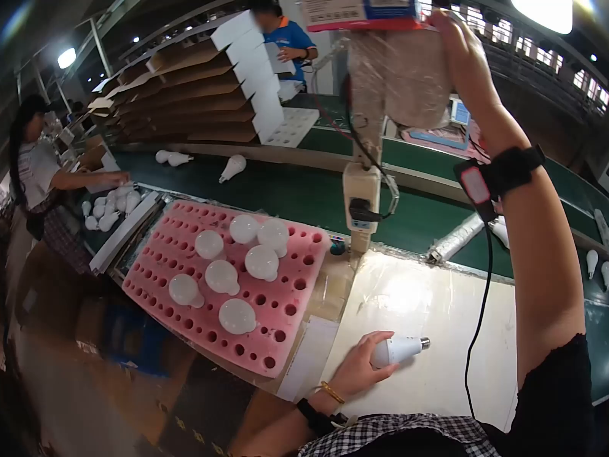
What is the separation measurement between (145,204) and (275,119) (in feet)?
2.05

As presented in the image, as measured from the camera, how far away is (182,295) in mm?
421

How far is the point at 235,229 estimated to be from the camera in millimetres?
502

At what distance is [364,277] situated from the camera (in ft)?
1.68

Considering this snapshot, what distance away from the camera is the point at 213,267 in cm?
43.8

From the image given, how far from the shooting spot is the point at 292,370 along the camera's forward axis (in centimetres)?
41.5

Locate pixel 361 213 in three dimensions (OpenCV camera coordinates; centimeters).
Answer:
(8.6, -2.3, 34.9)

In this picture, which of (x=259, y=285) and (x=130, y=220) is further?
(x=130, y=220)

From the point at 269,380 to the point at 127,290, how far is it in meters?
0.47

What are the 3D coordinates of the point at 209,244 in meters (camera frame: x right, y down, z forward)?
(-0.212, 0.035, 0.489)

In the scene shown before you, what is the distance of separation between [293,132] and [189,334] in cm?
78.4

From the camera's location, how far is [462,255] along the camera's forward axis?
522 mm

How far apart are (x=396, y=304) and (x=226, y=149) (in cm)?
80.0

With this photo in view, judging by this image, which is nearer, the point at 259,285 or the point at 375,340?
the point at 375,340

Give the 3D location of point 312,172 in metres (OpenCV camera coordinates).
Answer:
(0.030, -0.224, 0.918)

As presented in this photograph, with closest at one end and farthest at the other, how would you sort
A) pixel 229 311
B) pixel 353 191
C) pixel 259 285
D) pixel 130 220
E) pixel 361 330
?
pixel 353 191 → pixel 229 311 → pixel 361 330 → pixel 259 285 → pixel 130 220

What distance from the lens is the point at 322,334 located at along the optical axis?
17.93 inches

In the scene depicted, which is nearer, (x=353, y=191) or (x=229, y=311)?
(x=353, y=191)

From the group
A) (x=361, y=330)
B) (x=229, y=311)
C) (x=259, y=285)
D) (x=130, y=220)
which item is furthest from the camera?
(x=130, y=220)

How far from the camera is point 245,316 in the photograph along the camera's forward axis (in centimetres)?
39.2

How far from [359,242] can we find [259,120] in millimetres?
583

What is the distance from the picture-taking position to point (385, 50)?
18.1 centimetres

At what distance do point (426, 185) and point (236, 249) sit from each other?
0.56m
